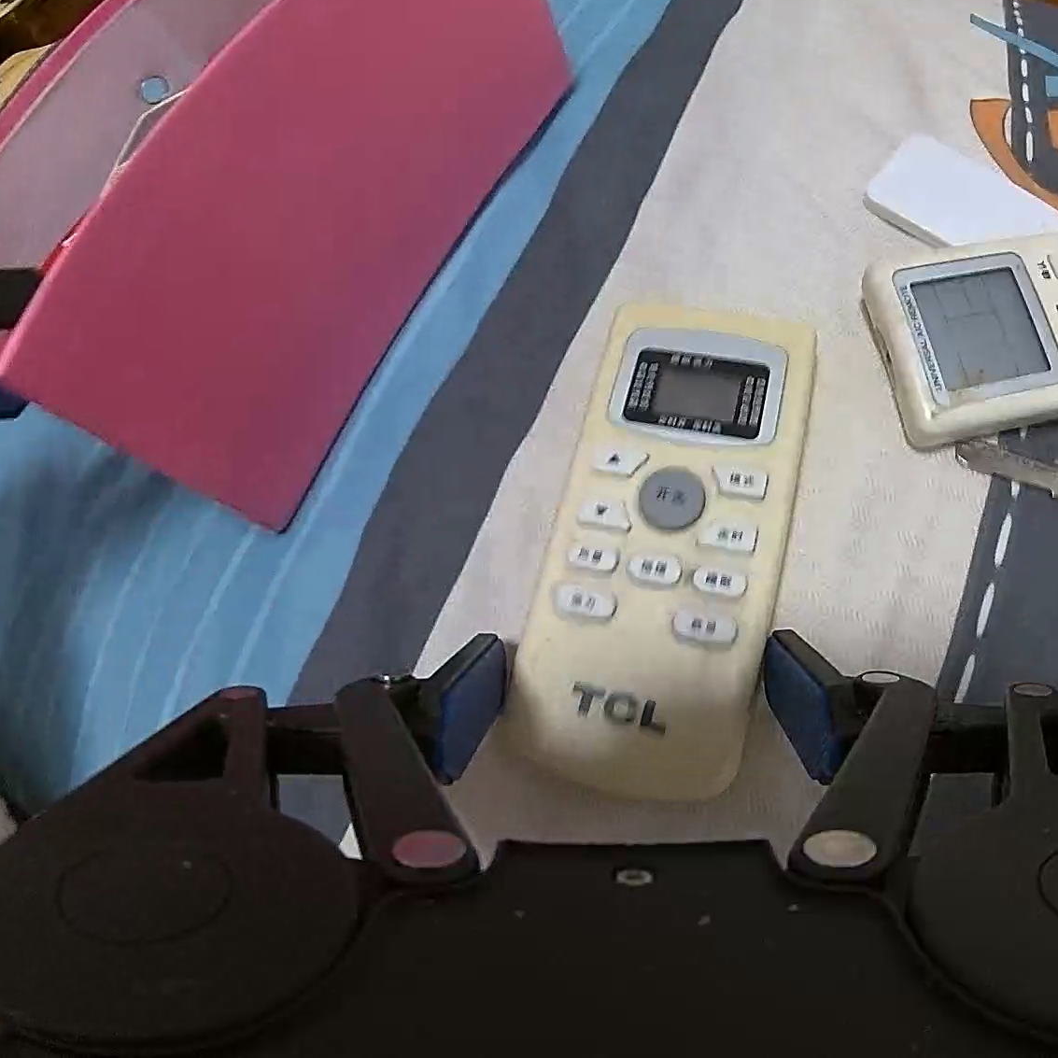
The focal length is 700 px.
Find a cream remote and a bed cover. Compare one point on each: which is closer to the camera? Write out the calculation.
Cream remote: at (643, 638), depth ~ 14.5 cm
Bed cover: at (73, 596), depth ~ 19.9 cm
Depths: 14.5 < 19.9
Closer: cream remote
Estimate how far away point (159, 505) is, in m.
0.202
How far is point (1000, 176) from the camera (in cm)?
19.1
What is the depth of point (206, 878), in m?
0.046
